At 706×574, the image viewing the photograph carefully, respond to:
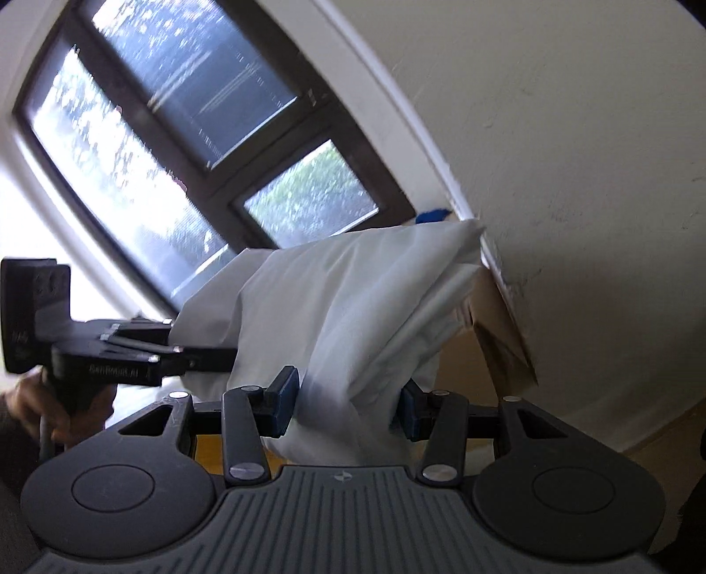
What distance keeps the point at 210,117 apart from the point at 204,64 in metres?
0.246

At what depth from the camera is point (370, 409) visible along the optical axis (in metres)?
0.105

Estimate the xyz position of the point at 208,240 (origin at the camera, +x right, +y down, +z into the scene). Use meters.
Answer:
(-0.685, -0.291, 1.534)

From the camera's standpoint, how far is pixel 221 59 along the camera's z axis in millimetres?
983

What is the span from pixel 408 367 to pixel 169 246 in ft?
5.920

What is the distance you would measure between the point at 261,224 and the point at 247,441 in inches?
57.56

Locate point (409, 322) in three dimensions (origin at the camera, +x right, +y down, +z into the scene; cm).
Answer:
(2.2, 0.8, 10.6)

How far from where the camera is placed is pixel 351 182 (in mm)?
1275

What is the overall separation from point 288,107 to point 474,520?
52.19 inches

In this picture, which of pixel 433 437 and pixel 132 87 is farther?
pixel 132 87

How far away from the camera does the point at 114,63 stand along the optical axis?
978 mm

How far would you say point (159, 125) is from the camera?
1186mm

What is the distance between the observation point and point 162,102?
111.6cm

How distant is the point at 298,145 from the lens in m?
1.185

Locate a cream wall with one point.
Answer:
[574, 177]

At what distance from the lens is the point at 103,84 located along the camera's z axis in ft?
3.400

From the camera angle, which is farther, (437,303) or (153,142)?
(153,142)

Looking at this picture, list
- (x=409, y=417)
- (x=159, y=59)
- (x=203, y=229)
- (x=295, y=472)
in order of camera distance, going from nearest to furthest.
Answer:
(x=295, y=472) < (x=409, y=417) < (x=159, y=59) < (x=203, y=229)
